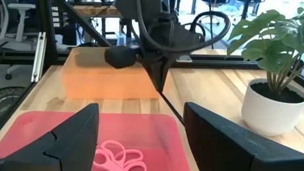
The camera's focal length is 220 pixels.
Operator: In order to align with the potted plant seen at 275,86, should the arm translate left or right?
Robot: right
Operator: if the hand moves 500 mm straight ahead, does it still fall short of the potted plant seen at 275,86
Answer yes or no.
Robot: no
